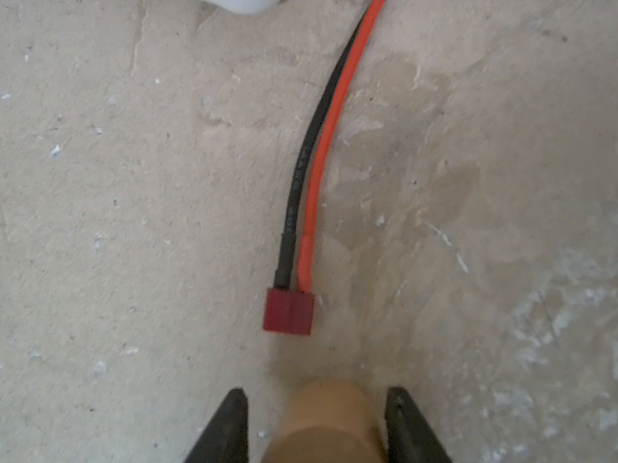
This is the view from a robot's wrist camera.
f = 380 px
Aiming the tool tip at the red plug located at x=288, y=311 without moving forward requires 6 millimeters left and 13 millimeters up.
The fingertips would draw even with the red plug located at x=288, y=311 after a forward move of 19 millimeters.
